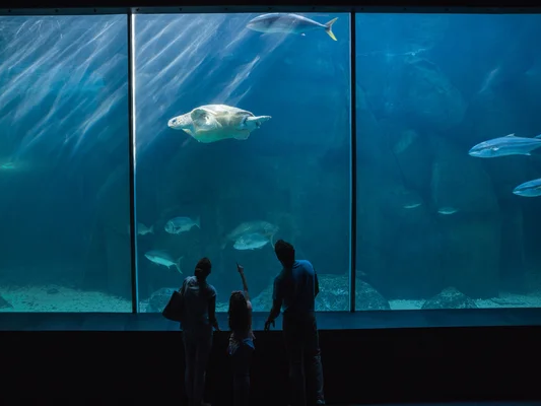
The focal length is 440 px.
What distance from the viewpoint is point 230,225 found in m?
12.0

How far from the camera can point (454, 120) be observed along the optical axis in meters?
12.8

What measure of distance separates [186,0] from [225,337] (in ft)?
10.5

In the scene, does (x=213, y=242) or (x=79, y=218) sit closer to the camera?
(x=213, y=242)

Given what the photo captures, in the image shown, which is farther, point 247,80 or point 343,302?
point 247,80

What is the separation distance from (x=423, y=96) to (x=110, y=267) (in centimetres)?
1091

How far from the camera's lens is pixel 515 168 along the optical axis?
1257 centimetres

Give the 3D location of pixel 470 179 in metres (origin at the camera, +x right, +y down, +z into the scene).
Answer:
(5.61, -0.67, 12.41)

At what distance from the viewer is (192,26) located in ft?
37.4

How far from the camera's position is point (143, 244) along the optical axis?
12.2 meters

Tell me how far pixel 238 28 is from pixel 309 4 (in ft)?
26.7

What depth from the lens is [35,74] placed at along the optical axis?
37.7 feet

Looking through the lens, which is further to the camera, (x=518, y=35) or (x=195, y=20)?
(x=518, y=35)

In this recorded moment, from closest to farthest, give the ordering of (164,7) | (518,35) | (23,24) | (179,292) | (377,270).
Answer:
(179,292)
(164,7)
(23,24)
(377,270)
(518,35)

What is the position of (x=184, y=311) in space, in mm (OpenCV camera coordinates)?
(-664, 832, 3344)

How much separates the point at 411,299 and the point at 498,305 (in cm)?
282

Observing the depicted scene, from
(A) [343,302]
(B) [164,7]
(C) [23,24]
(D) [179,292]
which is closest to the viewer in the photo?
(D) [179,292]

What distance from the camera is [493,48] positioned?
49.4ft

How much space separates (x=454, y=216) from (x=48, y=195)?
13.7 m

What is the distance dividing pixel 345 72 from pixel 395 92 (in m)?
1.68

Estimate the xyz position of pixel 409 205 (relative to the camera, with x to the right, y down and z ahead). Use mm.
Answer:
(3422, 63, 10845)

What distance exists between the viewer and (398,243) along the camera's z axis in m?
13.0

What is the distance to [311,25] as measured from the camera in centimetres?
595
